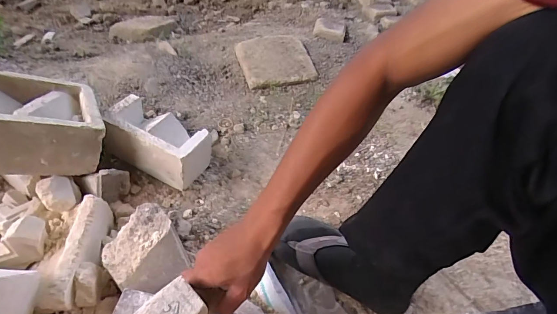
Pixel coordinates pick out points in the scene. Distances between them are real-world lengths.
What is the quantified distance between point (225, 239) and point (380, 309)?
0.299 meters

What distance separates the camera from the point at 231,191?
2.270 feet

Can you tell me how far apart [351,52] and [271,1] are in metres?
0.592

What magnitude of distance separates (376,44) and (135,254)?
44.1 cm

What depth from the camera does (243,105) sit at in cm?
84.0

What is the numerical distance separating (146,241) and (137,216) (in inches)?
1.76

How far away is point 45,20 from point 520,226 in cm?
170.1

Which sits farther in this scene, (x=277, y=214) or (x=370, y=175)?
(x=370, y=175)

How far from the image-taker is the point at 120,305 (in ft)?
1.486

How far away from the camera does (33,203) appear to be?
0.561 metres

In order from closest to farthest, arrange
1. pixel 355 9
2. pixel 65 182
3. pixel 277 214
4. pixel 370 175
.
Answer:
pixel 277 214 < pixel 65 182 < pixel 370 175 < pixel 355 9

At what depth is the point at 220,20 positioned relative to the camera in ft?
4.966

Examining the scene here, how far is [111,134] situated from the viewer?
0.641 metres

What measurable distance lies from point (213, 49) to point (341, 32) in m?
0.444

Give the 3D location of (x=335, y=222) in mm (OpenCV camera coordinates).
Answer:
(115, 131, 666)

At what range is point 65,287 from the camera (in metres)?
0.447

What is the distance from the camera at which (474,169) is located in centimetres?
26.5

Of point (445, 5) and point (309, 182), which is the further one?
point (309, 182)

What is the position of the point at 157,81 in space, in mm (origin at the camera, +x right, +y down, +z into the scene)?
(-321, -199, 865)

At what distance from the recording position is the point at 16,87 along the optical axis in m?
0.601

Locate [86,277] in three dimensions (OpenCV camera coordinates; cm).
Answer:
(-27.7, 17.2, 47.1)

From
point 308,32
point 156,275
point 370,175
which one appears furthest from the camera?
point 308,32

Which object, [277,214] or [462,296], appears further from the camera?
[462,296]
